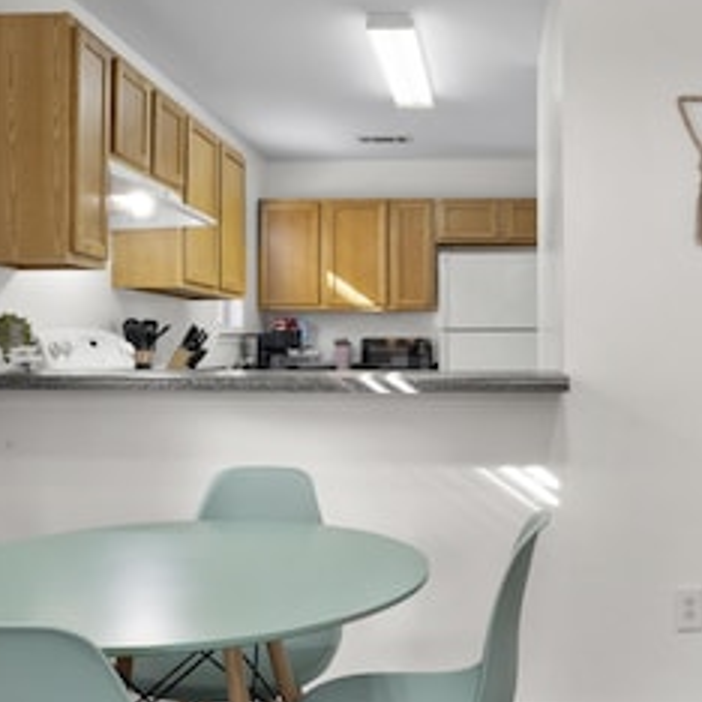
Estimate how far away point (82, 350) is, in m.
3.330
